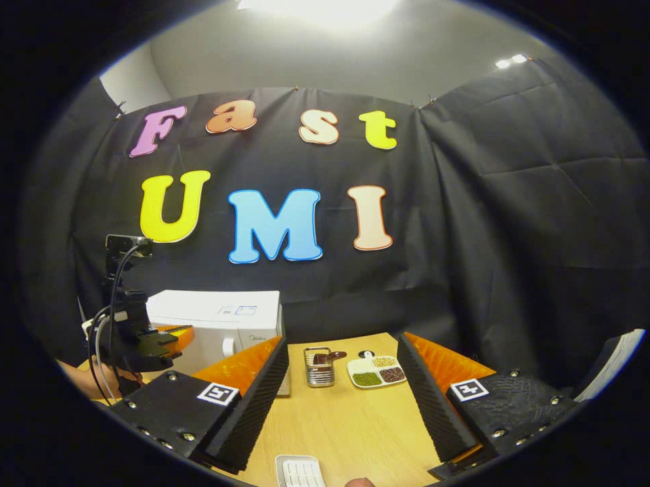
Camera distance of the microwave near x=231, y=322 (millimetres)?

398

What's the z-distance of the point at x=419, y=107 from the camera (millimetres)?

1002

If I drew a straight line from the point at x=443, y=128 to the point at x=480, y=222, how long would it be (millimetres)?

590

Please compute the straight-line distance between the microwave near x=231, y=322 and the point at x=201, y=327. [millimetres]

69

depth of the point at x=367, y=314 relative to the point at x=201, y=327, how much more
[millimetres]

454

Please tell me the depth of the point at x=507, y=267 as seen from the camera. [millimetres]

586

